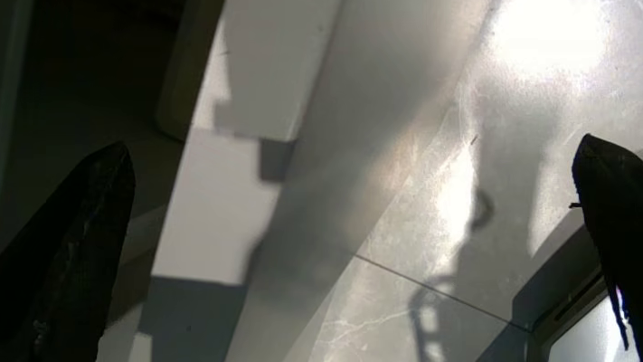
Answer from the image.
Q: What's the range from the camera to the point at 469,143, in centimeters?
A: 91 cm
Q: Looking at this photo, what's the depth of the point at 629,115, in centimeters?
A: 86 cm
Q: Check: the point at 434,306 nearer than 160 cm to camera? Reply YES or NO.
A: YES
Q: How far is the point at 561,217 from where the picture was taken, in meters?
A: 0.92 m
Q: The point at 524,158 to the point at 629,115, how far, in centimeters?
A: 16 cm
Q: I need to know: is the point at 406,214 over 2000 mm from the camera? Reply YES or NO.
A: NO
